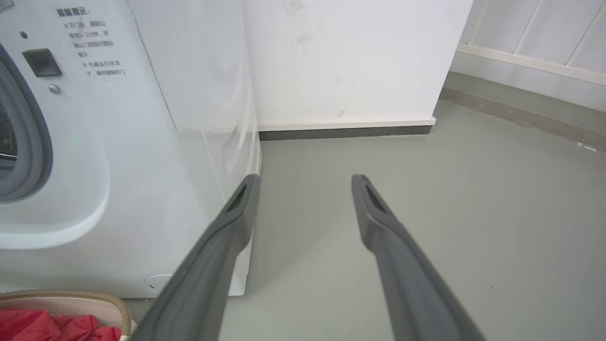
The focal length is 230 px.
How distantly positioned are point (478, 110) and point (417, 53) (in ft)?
1.951

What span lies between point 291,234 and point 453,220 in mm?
441

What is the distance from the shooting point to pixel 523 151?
0.849 m

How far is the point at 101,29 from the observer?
15.9cm

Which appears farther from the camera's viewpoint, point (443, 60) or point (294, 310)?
point (443, 60)

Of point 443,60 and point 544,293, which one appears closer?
point 544,293

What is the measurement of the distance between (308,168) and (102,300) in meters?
0.603

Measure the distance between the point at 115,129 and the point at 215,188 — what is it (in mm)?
140

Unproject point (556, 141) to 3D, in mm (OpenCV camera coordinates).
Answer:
(1028, -99, 889)

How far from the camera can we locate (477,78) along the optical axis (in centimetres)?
126.8

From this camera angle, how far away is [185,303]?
2.33 inches

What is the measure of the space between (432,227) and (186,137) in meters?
0.630

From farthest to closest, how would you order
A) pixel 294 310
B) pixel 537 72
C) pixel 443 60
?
pixel 537 72 → pixel 443 60 → pixel 294 310

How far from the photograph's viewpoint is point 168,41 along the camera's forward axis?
0.684 feet

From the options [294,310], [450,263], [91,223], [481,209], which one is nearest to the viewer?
[91,223]

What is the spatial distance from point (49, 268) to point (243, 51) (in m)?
0.589

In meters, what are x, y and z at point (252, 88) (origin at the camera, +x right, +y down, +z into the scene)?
(-0.151, -0.246, 0.732)

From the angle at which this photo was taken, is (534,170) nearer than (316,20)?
No

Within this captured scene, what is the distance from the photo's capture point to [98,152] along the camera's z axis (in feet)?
0.779

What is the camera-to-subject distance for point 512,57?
111.2 cm

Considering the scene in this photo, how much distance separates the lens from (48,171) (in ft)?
0.867

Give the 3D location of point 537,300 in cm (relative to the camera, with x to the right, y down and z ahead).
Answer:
(50.5, 28.8, 46.6)

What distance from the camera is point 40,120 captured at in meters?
0.221
